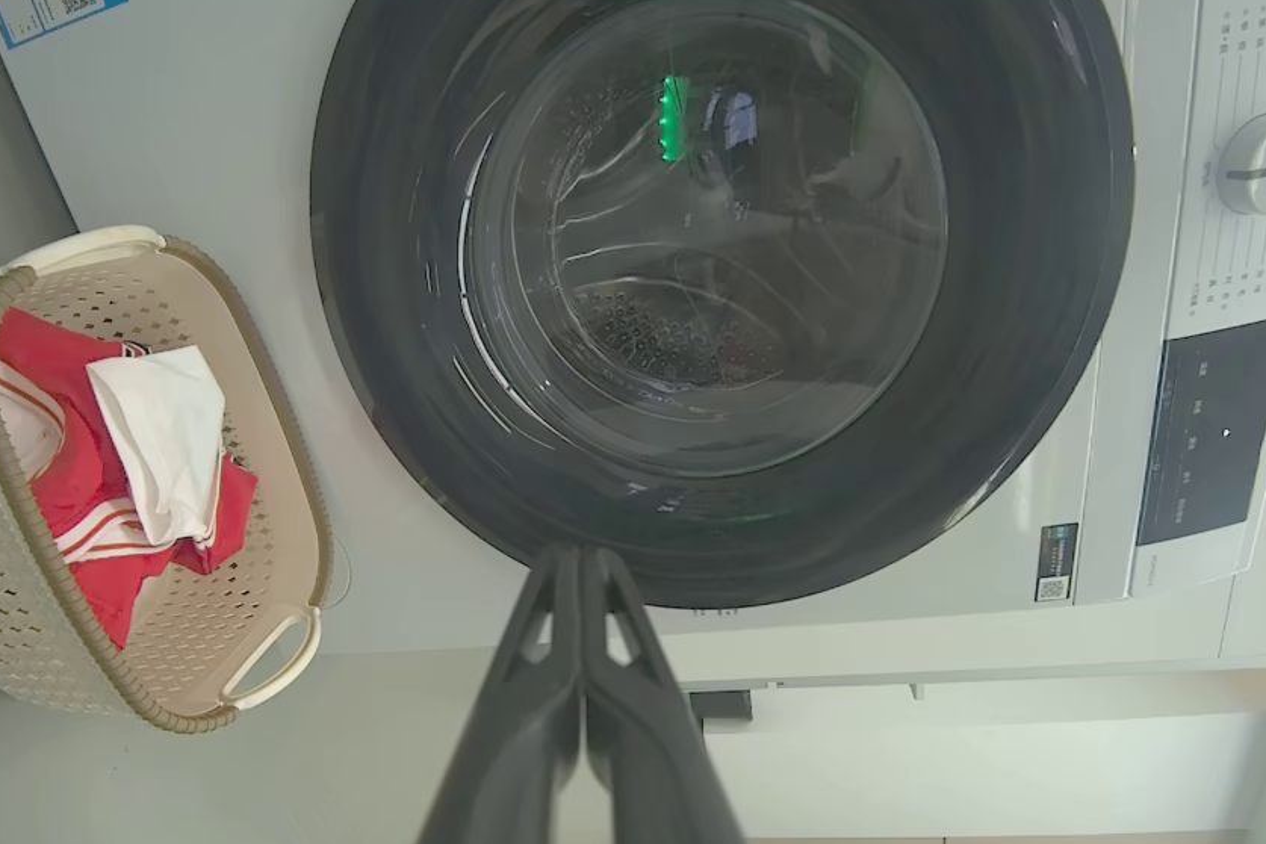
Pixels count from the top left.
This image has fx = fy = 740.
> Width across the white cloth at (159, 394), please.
Approximately 0.068 meters.
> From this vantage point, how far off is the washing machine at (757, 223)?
0.504 meters from the camera.
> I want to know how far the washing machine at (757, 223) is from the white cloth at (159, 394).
0.405 meters or so.
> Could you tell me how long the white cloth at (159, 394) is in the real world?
around 0.125 meters
